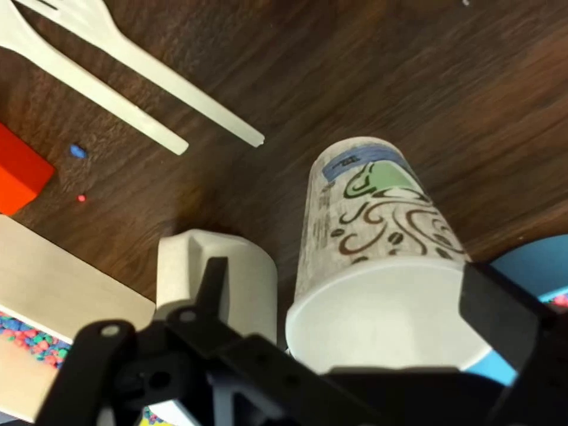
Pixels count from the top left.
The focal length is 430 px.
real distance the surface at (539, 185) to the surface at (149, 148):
24.0 cm
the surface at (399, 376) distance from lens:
9.5 cm
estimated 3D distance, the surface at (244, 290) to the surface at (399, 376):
18.1 cm
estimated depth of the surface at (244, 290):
26.9 cm
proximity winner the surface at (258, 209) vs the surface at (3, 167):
the surface at (3, 167)
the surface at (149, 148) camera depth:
25.7 cm
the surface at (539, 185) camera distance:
27.5 cm
